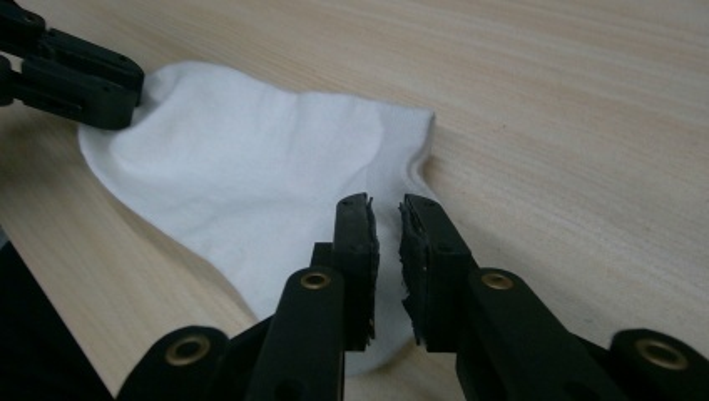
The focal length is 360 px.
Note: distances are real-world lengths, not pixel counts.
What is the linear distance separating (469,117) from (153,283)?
0.461 ft

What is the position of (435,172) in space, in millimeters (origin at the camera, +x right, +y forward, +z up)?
(28, 126, 9)

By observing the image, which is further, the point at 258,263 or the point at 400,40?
the point at 400,40

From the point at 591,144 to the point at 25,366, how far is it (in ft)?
1.08

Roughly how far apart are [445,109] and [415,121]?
0.089ft

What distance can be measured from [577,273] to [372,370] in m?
0.07

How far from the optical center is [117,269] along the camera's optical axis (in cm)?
15.3

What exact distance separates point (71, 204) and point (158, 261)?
69 mm

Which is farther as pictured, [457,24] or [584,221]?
[457,24]

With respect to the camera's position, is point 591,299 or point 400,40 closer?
point 591,299

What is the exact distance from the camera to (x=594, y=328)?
0.328ft

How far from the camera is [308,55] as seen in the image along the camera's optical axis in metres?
0.17

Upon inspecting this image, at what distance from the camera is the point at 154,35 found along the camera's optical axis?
218mm

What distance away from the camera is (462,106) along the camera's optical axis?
140mm

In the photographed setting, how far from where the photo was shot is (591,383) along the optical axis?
1.83 inches

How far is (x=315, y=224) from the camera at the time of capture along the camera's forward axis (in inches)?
4.74

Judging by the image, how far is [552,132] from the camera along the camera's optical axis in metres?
0.13

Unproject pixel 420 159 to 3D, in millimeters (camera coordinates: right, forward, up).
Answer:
(22, 119, 13)

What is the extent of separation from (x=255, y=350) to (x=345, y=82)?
0.13 m

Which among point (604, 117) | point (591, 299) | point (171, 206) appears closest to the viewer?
point (591, 299)

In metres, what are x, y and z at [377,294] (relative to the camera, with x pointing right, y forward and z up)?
(0.006, 0.099, -0.026)

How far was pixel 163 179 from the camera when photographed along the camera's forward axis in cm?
16.2

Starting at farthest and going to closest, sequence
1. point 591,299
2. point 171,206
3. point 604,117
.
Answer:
point 171,206 > point 604,117 > point 591,299
